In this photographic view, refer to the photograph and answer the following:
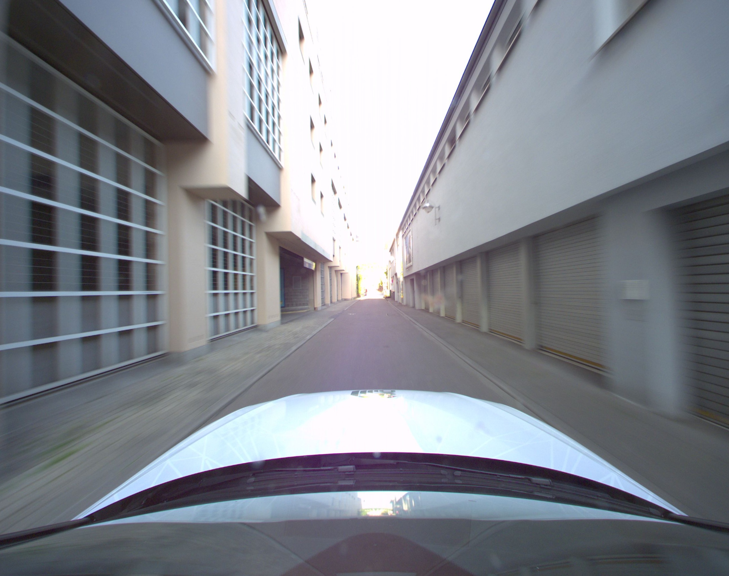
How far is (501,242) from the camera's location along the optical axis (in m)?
7.30

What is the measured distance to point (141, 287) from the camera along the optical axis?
16.5 feet

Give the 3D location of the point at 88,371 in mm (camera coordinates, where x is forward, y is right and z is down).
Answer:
(4109, -4236, 1264)

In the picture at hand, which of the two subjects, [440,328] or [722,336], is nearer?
[722,336]

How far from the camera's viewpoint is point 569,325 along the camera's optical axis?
5363 millimetres

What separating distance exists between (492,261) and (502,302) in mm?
1544

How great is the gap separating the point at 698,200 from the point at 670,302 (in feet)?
3.67

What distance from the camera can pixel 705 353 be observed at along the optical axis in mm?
2941

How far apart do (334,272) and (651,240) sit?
89.0ft

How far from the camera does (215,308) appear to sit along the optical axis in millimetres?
7490

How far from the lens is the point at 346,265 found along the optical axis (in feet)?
113

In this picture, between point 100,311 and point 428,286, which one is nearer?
point 100,311

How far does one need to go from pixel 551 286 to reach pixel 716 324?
3045 millimetres

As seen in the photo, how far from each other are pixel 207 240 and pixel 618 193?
7.71m

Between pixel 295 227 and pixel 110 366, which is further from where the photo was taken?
pixel 295 227

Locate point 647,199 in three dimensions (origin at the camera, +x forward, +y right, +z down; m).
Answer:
(3.16, 3.22, -1.00)

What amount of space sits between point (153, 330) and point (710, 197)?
330 inches

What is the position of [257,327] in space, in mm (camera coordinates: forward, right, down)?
(10096, -4156, 1495)

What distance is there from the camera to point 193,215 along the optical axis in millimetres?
6054

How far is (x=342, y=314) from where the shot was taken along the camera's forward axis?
669 inches

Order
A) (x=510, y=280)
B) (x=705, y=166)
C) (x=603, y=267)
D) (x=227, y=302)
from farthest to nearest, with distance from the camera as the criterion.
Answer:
(x=227, y=302) > (x=510, y=280) > (x=603, y=267) > (x=705, y=166)

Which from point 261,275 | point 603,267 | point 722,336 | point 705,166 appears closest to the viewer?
point 705,166

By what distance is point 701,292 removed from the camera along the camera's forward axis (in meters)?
2.98
